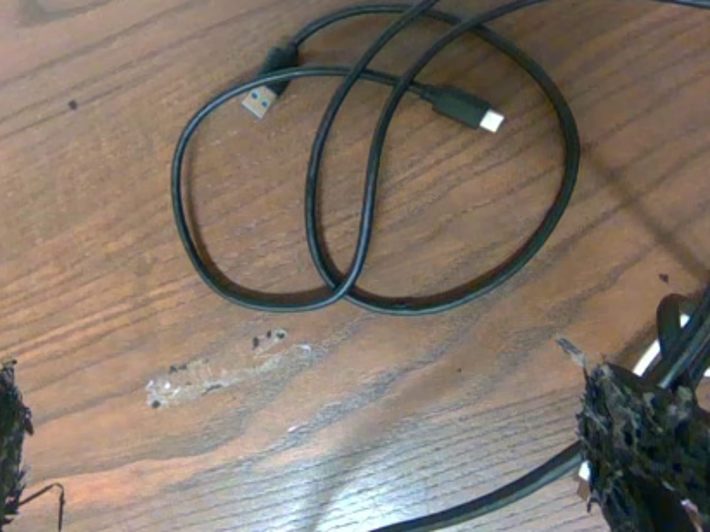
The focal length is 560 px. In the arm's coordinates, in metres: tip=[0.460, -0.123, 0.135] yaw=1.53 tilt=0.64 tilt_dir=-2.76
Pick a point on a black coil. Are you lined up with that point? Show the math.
Black coil: pixel (372, 171)
Going straight down, the gripper lands at: (392, 353)
Error right in the image ≈ -0.006 m
Error up in the image ≈ 0.075 m
Image right, in the arm's axes = (cos(yaw), sin(yaw)) = (cos(1.53), sin(1.53)) = (0.041, 0.999)
Image up, in the arm's axes = (-sin(yaw), cos(yaw)) = (-0.999, 0.041)
Move = error right × image right + error up × image up = -0.006 × (0.041, 0.999) + 0.075 × (-0.999, 0.041) = (-0.075, -0.003) m
Goal = tip + move = (0.460, -0.123) + (-0.075, -0.003) = (0.385, -0.126) m
Length of the move = √((-0.075)² + (-0.003)²) = 0.075 m
Lined up (within 0.02 m)? 0.075 ≥ 0.02, so no
